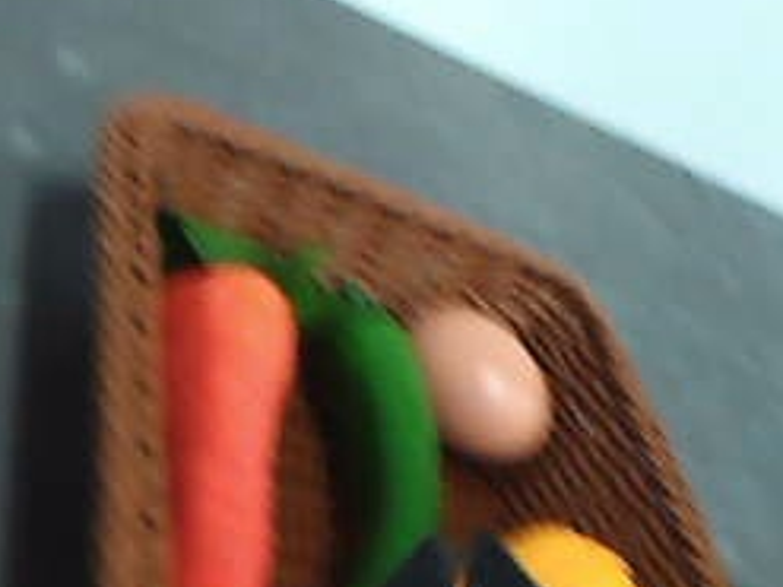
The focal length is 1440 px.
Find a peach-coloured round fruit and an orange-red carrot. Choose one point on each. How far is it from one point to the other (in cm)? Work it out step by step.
Peach-coloured round fruit: pixel (486, 382), depth ≈ 46.6 cm
Orange-red carrot: pixel (223, 468), depth ≈ 36.5 cm
Gap across the image ≈ 6.9 cm
Depth gap = 46.6 − 36.5 = 10.1 cm
Total distance = √(gap across the image² + depth gap²) = √(6.9² + 10.1²) = 12.2 cm
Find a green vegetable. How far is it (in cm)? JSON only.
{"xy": [378, 436], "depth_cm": 41.6}
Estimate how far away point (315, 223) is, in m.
0.488
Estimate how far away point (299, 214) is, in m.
0.484
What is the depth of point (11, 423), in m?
0.397
